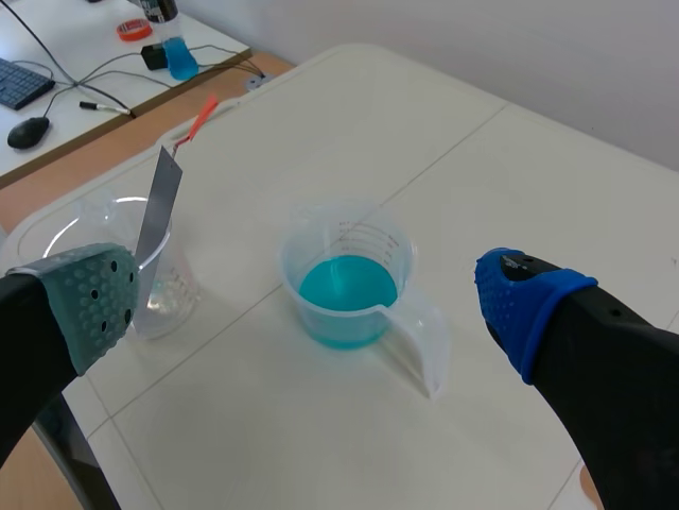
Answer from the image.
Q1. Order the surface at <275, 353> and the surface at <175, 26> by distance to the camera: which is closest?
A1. The surface at <275, 353>.

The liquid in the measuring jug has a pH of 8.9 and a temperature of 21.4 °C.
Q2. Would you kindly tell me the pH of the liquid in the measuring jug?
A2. pH 8.9

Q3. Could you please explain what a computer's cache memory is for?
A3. Cache memory keeps frequently used data close to the processor so it can be accessed quickly.

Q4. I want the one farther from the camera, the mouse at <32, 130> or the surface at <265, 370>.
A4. The mouse at <32, 130>.

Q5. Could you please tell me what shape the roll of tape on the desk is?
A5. A round ring

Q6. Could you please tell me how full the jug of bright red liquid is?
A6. The liquid is turquoise, not red

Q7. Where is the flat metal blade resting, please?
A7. The flat metal blade is in the clear container on the left.

